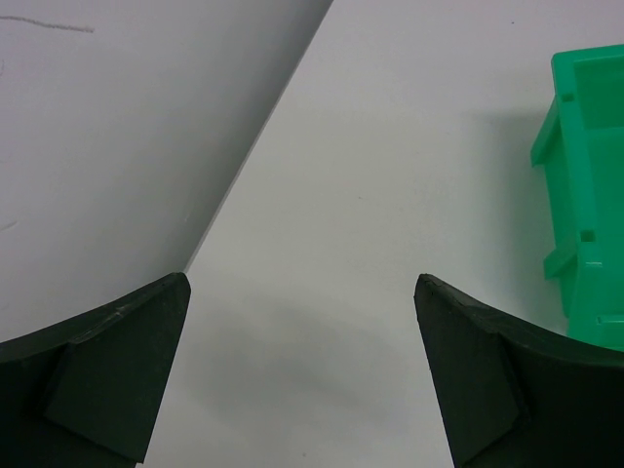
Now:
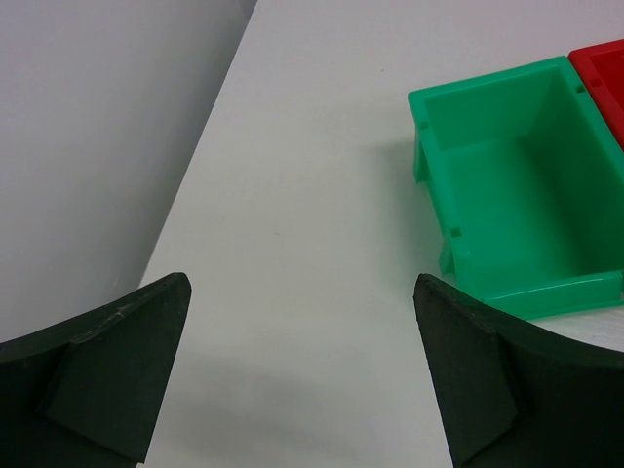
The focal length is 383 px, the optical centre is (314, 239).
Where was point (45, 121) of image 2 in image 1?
[139, 44]
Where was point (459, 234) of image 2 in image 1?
[592, 239]
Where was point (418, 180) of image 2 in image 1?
[536, 163]
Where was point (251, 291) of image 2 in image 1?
[321, 255]
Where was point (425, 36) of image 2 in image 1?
out of view
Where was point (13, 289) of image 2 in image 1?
[93, 211]
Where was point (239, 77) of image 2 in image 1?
[341, 17]
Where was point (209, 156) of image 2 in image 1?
[297, 102]
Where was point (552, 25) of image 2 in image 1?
out of view
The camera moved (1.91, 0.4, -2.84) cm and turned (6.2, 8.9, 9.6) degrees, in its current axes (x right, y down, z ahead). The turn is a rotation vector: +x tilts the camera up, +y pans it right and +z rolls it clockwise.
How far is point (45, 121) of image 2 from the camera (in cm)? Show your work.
In image 1: (139, 44)
Lens distortion: small
Without the rotation = (139, 44) rotated by (-6.2, -8.9, -9.6) degrees = (42, 116)
Disparity in y = 116 - 121 = -5 px, too small to triangulate
Depth ≈ 35.8 cm
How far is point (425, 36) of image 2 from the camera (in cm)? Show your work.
In image 1: out of view, so can't triangulate
Depth ≈ 42.7 cm
